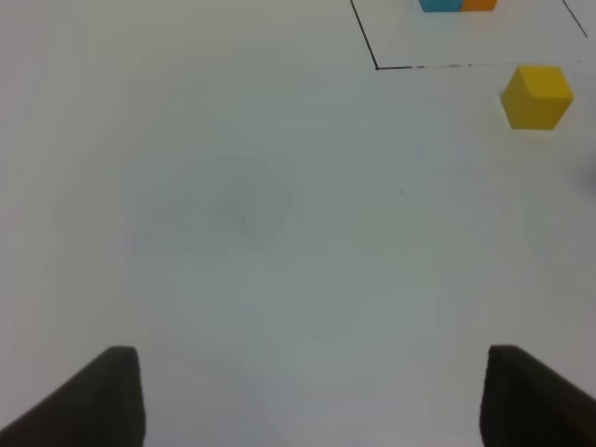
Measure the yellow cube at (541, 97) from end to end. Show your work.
Actual span ~ 6.0 cm
Opposite edges: (501, 97), (573, 97)
Span in pixels = 573 - 501 = 72 px
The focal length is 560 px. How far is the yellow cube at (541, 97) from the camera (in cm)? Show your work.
Distance from the camera = focal length * actual span / span in pixels = 560 * 6.0 / 72 = 46.7 cm
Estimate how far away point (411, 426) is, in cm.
33.6
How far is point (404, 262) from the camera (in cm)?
40.5
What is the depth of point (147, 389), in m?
0.329
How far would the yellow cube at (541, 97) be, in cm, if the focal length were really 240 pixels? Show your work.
Distance from the camera = focal length * actual span / span in pixels = 240 * 6.0 / 72 = 20.0 cm
